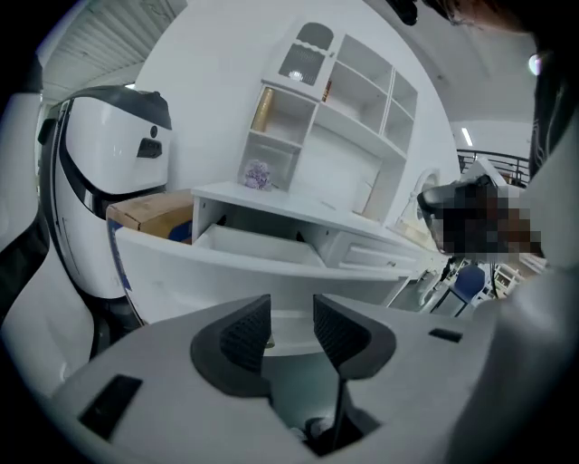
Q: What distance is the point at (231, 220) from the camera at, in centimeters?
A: 70.3 cm
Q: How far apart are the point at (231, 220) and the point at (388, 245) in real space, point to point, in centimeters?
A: 74.1 cm
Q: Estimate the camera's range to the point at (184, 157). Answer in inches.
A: 26.6 in
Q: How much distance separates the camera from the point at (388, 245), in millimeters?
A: 440 mm
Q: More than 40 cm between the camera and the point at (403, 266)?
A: Yes
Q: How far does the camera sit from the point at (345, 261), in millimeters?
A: 427 mm
